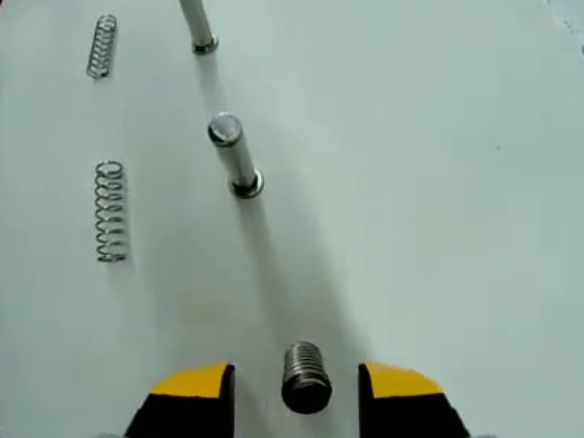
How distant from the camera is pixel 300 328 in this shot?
5.70 inches

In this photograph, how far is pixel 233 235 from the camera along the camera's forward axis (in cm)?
15.4

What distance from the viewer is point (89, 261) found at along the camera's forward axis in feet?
0.494

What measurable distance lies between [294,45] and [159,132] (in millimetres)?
95

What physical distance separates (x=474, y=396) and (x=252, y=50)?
0.767 feet

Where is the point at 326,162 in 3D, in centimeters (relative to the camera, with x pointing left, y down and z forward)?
(-1.7, -2.8, 16.2)

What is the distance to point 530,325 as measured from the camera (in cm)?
14.2

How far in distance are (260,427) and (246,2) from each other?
0.254 meters

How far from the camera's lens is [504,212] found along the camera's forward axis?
156 mm

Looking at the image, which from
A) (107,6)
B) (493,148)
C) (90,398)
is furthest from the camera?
(107,6)

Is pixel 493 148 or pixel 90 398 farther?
pixel 493 148

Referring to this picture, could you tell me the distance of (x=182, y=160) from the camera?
0.162 metres

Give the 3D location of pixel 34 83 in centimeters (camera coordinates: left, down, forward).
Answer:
(19.9, -10.3, 17.8)

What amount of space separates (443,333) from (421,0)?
0.738ft

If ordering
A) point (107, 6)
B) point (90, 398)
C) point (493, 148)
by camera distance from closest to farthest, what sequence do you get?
point (90, 398) → point (493, 148) → point (107, 6)

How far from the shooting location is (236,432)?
13.3 cm

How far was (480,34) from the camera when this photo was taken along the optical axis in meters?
0.184

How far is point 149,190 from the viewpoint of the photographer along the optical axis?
0.159m

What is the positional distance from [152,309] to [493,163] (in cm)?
20.0

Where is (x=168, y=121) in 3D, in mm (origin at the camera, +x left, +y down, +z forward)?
(69, -53, 167)

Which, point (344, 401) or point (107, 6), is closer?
point (344, 401)

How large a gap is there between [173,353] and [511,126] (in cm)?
23.4

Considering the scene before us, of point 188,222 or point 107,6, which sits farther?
point 107,6
